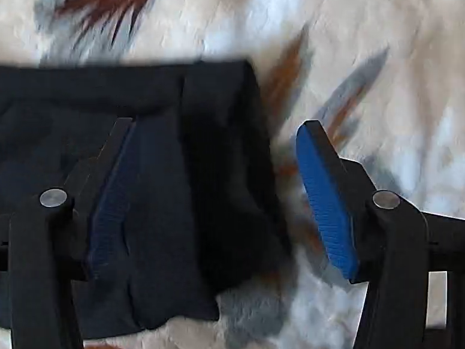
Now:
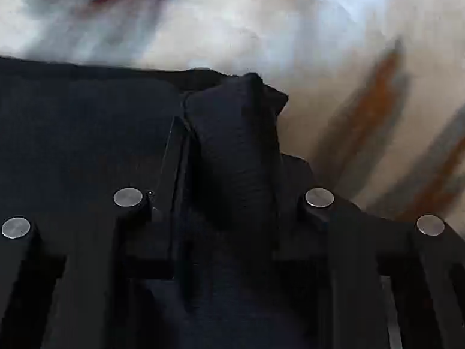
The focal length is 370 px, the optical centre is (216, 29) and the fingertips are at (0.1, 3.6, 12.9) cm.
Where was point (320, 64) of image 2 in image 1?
[247, 50]
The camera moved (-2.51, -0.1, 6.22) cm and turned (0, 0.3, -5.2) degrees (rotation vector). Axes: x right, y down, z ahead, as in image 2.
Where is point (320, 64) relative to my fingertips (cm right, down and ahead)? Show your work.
Same point in image 1: (247, 50)
Lens distortion: small
Corrected for the turn = (247, 50) rotated by (0, -0.3, 5.2) degrees = (243, 53)
Disparity in x = 243 - 320 = -77 px
Pixels from centre = 243 - 216 = 27 px
Depth = (focal length × move right - pixels from centre × move ahead) / disparity = (370 × (-2.51) - 27 × 6.22) / (-77) = (-928.7 - 167.94) / (-77) = -1096.64 / (-77) = 14.2 cm
Right of the camera = (x - centre x) × depth / focal length = (320 - 216) × 14.2 / 370 = 4.0 cm
Down from the camera = (y - centre y) × depth / focal length = (64 - 29) × 14.2 / 370 = 1.3 cm
From the fingertips = (right, down, depth) - fingertips = (4.0, 1.3, 14.2) - (0.1, 3.6, 12.9) = (3.9, -2.3, 1.3) cm
Between the fingers? no
